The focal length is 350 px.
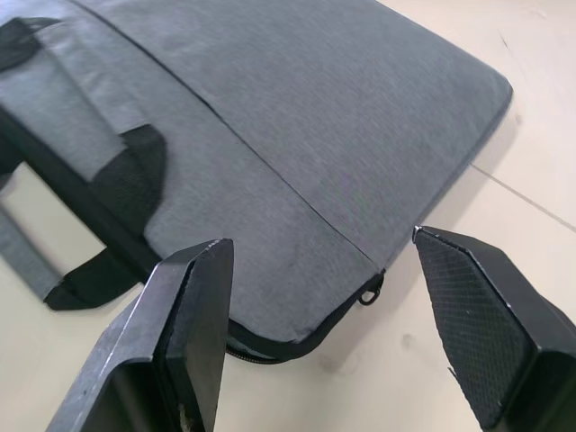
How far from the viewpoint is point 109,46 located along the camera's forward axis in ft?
0.82

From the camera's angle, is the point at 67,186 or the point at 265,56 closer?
the point at 67,186

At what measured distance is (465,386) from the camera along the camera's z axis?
7.7 centimetres

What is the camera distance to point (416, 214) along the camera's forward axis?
0.743 ft

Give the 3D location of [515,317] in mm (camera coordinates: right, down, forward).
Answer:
(39, 18, 60)

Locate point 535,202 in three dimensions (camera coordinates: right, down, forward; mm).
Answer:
(199, -9, 284)

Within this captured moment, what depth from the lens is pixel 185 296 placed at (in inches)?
2.61

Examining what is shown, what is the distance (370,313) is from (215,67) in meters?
0.20

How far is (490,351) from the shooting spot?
67mm

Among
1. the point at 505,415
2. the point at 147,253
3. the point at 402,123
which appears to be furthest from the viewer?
the point at 402,123

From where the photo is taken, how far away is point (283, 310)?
0.19 metres

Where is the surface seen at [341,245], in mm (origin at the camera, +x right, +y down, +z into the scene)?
(31, 18, 210)

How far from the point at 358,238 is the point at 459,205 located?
0.375 feet

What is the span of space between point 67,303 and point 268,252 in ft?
0.45

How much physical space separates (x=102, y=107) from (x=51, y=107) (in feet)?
0.11

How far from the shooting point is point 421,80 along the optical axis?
0.28 meters

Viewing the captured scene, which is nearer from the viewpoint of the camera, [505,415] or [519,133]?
[505,415]

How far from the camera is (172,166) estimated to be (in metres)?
0.21

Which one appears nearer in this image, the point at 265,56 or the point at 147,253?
the point at 147,253

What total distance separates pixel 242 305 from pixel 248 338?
1.7cm

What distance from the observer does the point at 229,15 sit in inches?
11.00

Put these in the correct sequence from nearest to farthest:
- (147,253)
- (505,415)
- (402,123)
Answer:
(505,415) → (147,253) → (402,123)

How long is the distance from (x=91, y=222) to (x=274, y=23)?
0.666ft
